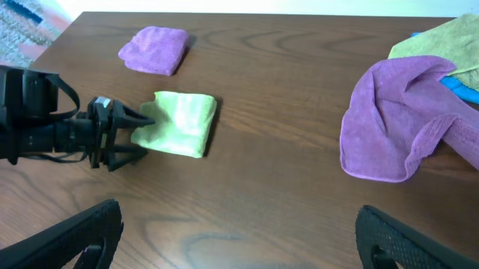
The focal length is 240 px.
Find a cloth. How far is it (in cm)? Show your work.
Location: (403, 120)
Opposite edges: (409, 57), (409, 177)
Size in pixels = 177 - 57 = 120 px
Actual size: about 18.6 cm
Depth = focal length * actual size / size in pixels = 240 * 18.6 / 120 = 37.2 cm
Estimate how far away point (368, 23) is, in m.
0.53
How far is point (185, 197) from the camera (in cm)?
43.0
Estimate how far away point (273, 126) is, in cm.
45.6
